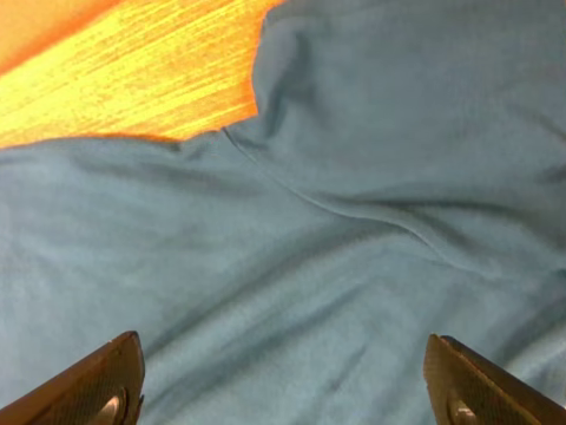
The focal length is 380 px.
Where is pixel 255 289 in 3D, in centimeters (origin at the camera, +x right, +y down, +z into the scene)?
(-1.7, 4.9, 24.4)

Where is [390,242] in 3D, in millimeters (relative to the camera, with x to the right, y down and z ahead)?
(63, 18, 221)

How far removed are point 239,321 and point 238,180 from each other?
0.09 meters

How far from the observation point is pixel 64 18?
292 millimetres

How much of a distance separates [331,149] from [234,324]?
127mm

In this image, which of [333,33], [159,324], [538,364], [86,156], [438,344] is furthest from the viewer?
[86,156]

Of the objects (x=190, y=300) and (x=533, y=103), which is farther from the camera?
(x=190, y=300)

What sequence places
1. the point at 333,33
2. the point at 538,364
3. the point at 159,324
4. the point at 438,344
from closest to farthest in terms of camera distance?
the point at 438,344 < the point at 538,364 < the point at 333,33 < the point at 159,324

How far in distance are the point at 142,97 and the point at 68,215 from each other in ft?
0.34

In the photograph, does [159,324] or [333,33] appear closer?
[333,33]

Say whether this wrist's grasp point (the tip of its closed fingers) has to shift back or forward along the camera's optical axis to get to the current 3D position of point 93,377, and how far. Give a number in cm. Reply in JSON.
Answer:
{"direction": "back", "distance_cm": 2.4}

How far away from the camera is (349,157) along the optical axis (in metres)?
0.23

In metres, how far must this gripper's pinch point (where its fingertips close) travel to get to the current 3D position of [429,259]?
0.14

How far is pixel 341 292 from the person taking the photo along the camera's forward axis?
228 millimetres

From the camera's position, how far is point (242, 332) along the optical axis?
24.6 centimetres

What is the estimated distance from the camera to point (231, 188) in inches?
9.94

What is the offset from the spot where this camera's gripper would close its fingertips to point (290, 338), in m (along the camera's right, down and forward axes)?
(0.003, 0.043, 0.141)

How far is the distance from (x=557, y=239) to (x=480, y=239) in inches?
1.47

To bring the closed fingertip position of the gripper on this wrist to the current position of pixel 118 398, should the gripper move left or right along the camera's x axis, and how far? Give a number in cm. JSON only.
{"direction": "left", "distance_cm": 3.7}

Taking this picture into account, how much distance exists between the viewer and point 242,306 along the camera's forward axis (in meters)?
0.25

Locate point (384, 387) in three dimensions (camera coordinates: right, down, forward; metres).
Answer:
(0.059, 0.101, 0.218)

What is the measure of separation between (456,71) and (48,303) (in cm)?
32.5

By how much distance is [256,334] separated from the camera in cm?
24.3

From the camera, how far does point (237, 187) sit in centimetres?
25.1

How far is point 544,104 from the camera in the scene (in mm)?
201

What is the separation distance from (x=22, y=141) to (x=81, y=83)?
7.0cm
